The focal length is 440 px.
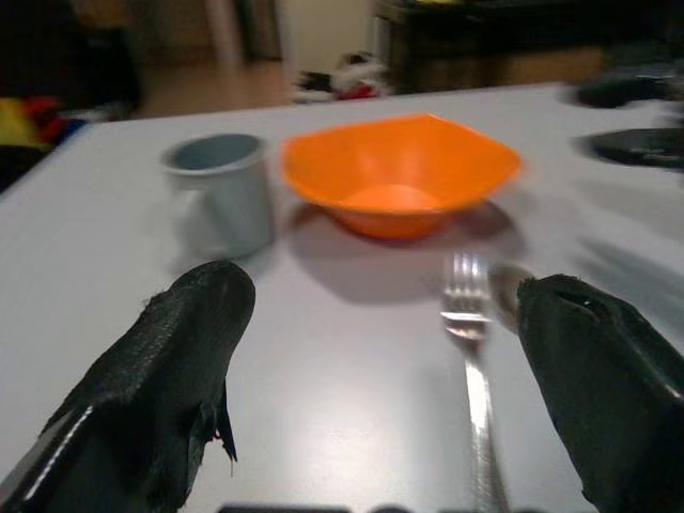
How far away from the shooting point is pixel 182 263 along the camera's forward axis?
0.34 metres

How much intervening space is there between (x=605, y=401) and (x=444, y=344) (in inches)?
7.25

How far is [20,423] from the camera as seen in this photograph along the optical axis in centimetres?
23.1

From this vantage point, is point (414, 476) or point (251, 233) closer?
point (414, 476)

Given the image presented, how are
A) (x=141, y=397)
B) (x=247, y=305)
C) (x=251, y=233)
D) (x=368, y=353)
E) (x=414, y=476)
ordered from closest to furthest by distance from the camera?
(x=141, y=397) → (x=247, y=305) → (x=414, y=476) → (x=368, y=353) → (x=251, y=233)

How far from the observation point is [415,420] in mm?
216

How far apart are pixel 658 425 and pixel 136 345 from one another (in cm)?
7.8

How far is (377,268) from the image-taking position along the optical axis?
32.1cm

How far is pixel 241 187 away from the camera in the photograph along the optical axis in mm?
317

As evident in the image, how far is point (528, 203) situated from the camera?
14.96 inches

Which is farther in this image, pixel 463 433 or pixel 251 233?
pixel 251 233

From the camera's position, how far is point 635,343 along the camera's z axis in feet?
0.22

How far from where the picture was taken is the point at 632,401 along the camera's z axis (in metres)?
0.07

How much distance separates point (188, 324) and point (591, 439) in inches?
2.85

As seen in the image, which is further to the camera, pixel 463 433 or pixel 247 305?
pixel 463 433

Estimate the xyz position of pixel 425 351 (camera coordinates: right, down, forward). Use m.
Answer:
(0.047, 0.054, 0.252)

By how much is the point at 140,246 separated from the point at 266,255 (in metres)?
0.11

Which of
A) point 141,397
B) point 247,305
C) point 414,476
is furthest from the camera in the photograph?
point 414,476

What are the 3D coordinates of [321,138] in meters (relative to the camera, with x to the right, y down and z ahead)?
(-0.023, -0.111, 0.407)

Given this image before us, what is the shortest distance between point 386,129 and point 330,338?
0.24 meters

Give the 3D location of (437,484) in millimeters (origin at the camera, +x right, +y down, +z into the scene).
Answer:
(40, 100, 190)

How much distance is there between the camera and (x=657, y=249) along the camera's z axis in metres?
0.32

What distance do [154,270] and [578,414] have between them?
31.7 cm
